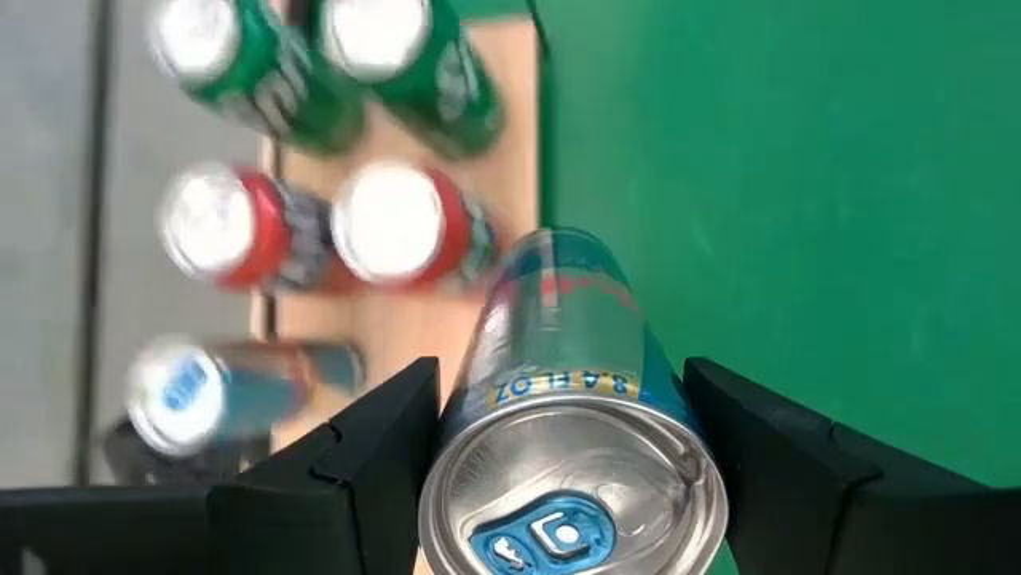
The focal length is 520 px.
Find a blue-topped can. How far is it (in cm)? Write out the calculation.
Position in the image: (214, 390)
Endpoints: (244, 341), (244, 436)
Size in pixels = 436 − 341 = 95 px
Actual size ≈ 4.9 cm
Distance = focal length × actual size / size in pixels = 520 × 4.9 / 95 = 26.8 cm
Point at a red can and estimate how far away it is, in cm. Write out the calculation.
Position in the image: (243, 224)
Endpoints: (256, 287), (258, 170)
Size in pixels = √((258 − 256)² + (287 − 170)²) = 117 px
Actual size ≈ 6.0 cm
Distance = focal length × actual size / size in pixels = 520 × 6.0 / 117 = 26.7 cm
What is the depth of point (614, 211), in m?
0.404
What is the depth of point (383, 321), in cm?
37.8
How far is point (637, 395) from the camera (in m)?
0.095
